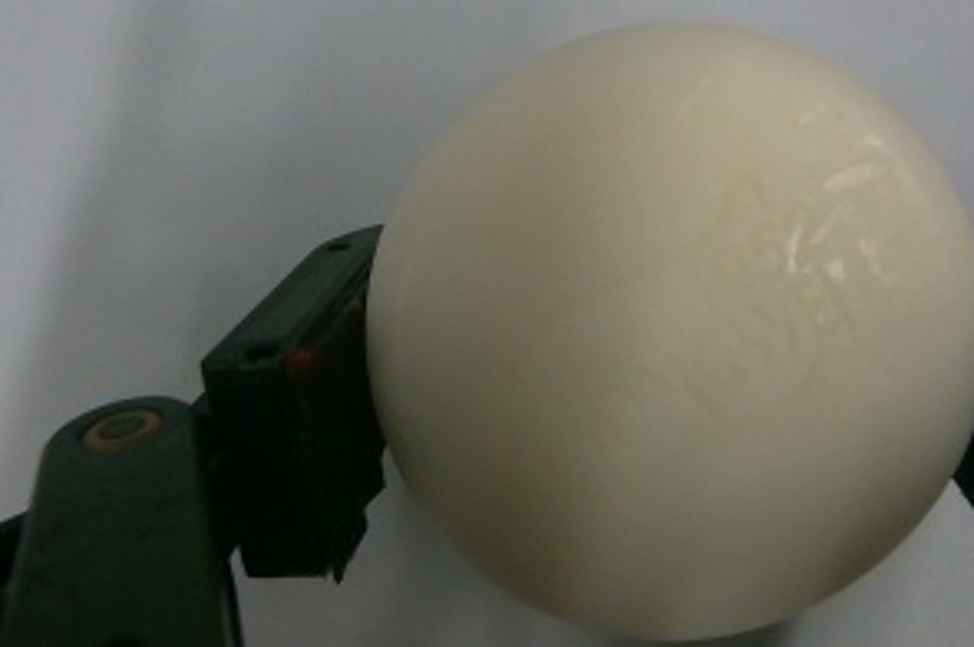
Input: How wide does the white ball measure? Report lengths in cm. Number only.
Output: 6.0
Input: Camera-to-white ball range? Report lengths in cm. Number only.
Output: 6.5
